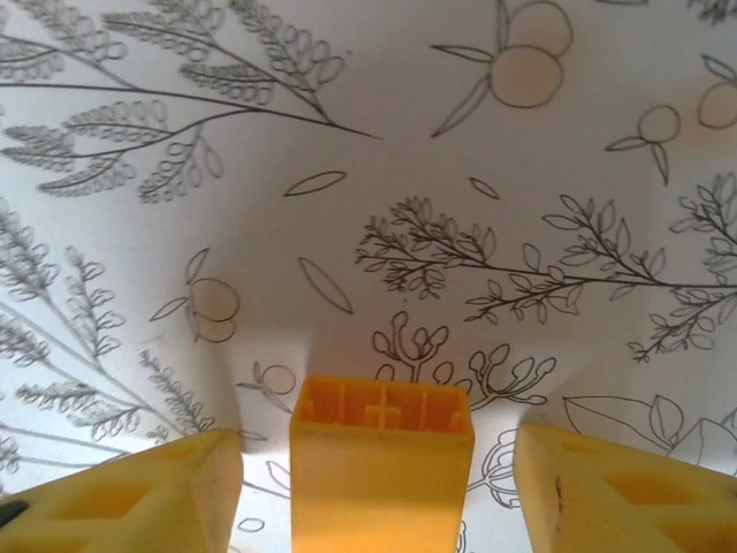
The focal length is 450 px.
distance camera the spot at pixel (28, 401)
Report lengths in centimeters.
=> 10cm
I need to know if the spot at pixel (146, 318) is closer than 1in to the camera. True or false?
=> false
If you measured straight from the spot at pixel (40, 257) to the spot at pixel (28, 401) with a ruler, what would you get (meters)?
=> 0.03m
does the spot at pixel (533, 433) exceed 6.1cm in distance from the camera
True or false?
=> true
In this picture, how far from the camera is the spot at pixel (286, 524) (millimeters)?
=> 104mm
